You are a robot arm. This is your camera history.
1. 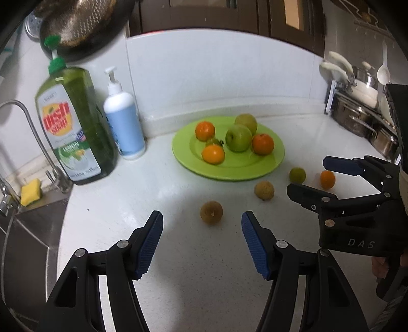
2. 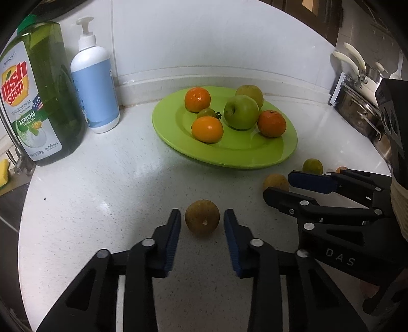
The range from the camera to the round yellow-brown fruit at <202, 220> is 11.1cm.
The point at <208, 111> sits 19.7cm from the camera.
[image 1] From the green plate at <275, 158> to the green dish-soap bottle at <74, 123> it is 34.3cm.
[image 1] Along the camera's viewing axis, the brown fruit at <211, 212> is 17.7cm out.
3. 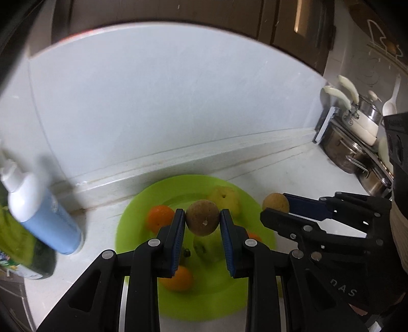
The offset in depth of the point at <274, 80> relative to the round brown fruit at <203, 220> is 12.7cm.
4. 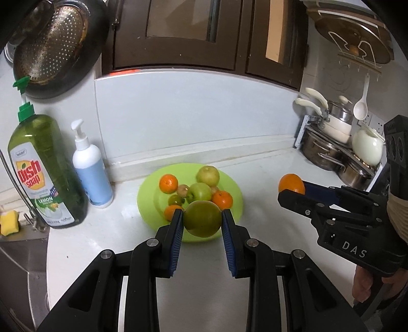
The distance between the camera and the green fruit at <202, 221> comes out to 10.5cm.
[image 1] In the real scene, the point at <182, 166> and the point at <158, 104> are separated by 17.1cm, point to point.
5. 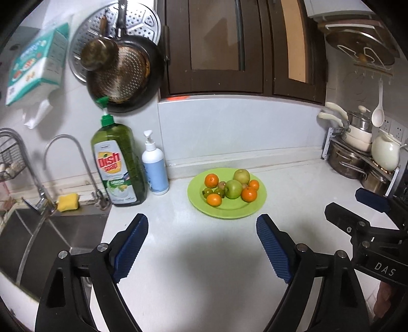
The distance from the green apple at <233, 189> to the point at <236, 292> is 25.0cm.
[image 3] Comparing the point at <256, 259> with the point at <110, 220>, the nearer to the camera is the point at <256, 259>.
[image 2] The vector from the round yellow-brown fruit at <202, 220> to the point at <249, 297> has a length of 7.6cm.
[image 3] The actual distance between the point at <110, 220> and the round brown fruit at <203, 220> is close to 18.1cm.
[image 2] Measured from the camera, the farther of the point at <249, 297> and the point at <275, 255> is the point at <249, 297>.
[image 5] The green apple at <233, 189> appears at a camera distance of 39.4cm.
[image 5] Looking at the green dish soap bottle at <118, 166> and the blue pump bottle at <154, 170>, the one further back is the blue pump bottle.
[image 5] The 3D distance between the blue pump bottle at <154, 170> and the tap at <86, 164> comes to 20.4cm.
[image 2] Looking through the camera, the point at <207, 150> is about 16.8cm away.
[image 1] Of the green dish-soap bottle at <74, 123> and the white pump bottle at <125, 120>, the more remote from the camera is the white pump bottle.
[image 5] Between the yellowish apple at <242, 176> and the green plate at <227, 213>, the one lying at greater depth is the yellowish apple.
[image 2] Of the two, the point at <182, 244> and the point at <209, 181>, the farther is the point at <209, 181>.
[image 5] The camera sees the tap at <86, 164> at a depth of 34.6cm.
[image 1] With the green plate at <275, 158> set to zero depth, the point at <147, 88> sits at 4.2cm.
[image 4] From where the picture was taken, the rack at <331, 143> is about 44.3cm away.
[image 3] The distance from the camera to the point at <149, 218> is 18.3cm.
